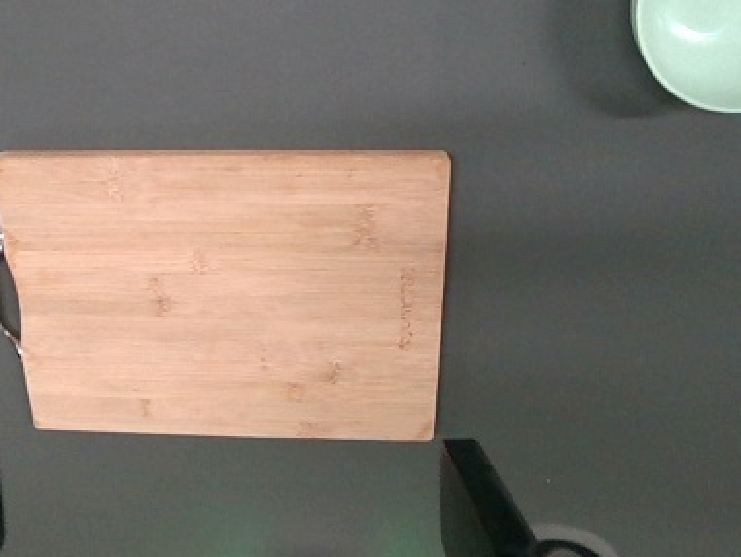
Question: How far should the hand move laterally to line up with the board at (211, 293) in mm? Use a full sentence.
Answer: The lateral move that lines the hand up with the board is 35 millimetres to the left.

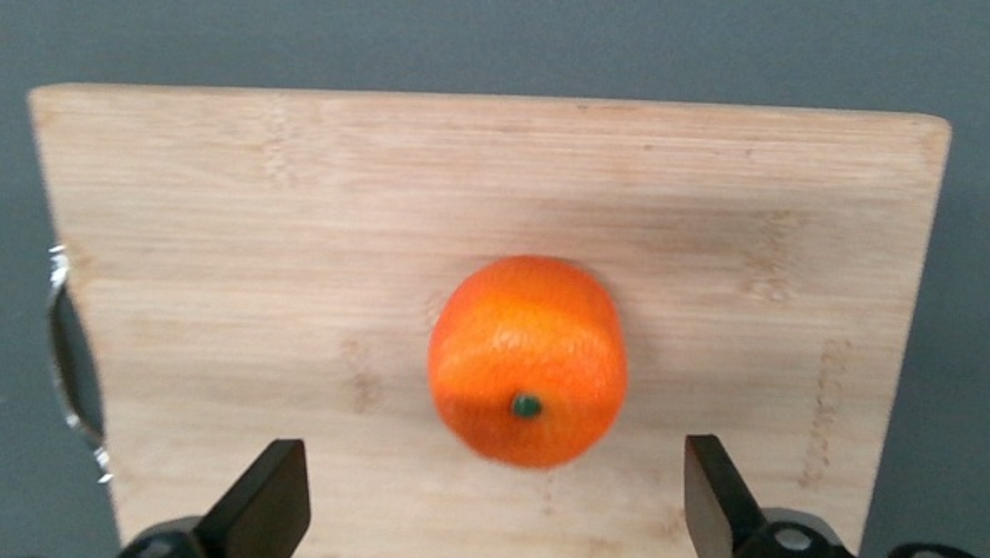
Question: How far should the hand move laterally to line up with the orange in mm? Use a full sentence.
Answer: The lateral move that lines the hand up with the orange is 7 millimetres to the right.

